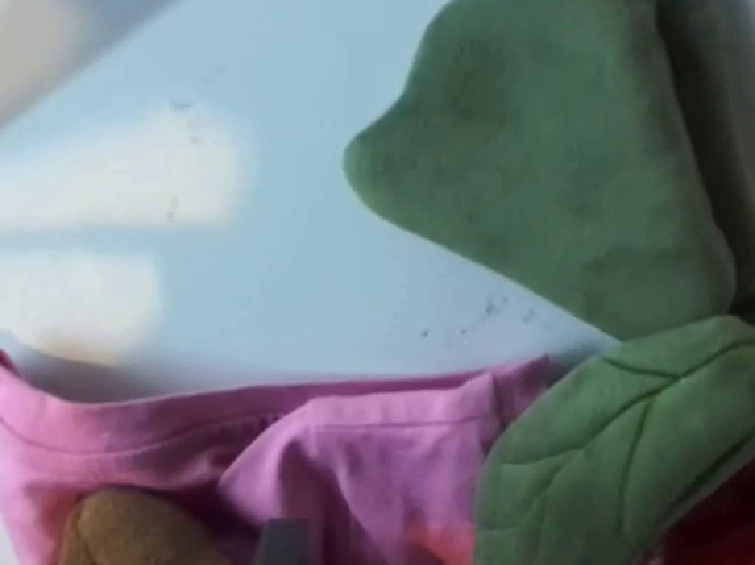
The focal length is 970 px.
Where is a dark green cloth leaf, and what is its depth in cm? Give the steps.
Location: (658, 416)
Endpoints: (520, 419), (661, 531)
Size in the image = sqrt((661 - 520)**2 + (531 - 419)**2) = 180 px
Actual size ~ 3.5 cm
Depth = focal length * actual size / size in the image = 970 * 3.5 / 180 = 18.9 cm
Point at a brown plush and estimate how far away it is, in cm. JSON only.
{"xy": [137, 555], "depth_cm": 23.3}
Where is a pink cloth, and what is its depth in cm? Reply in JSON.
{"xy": [353, 456], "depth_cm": 24.0}
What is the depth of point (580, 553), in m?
0.179
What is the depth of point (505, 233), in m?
0.180
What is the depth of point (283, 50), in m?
0.203
